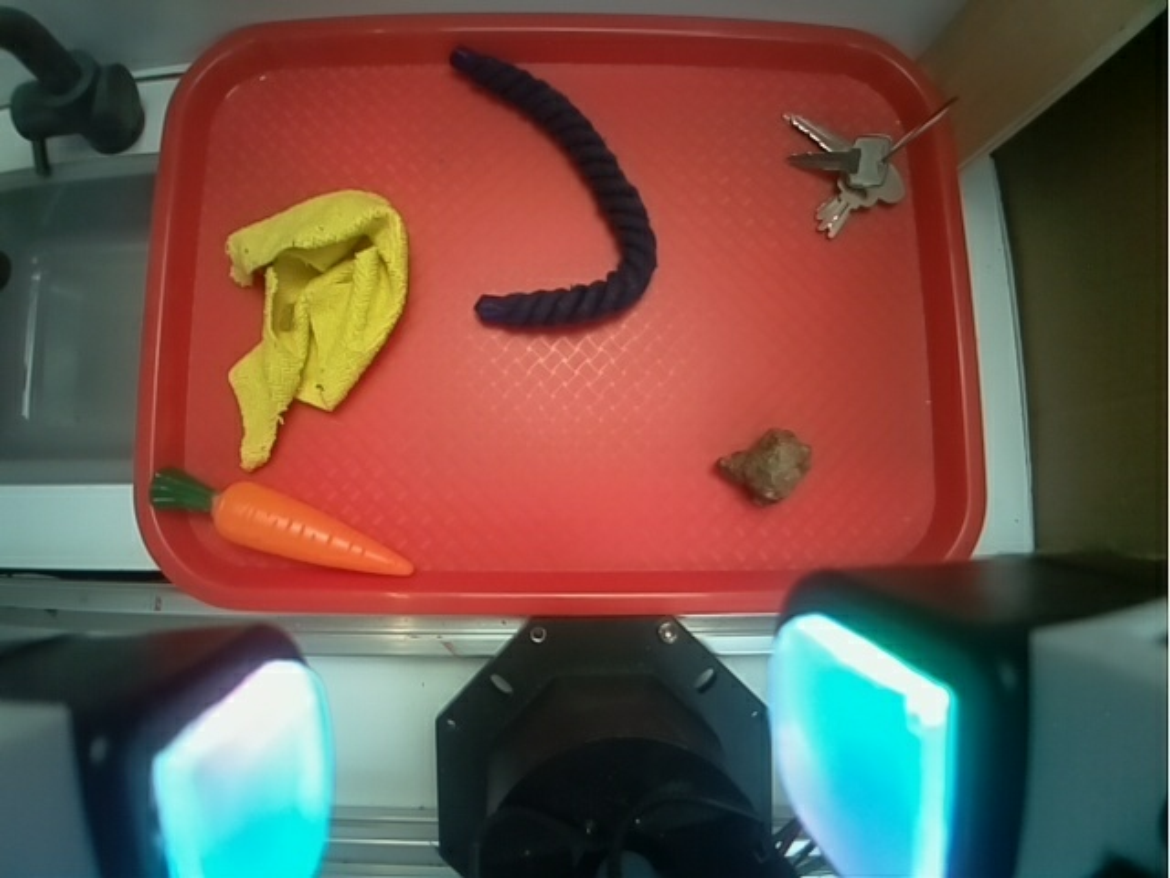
Q: What is the true 3D distance from the keys at 850,165 to the orange toy carrot at 293,527 in cm?
A: 33.4
Q: What is the true 3D distance from the tray at 549,439 to the small brown rock at 768,463 in cm?
A: 10.6
Q: Determine whether the small brown rock at 768,463 is narrower than 1 centimetre. Yes or no?
A: no
Q: depth from camera for the tray at 549,439
I need it in cm.
A: 30.0
Q: What's the range from the camera to the crumpled yellow cloth at 320,311 in cm?
A: 29.7
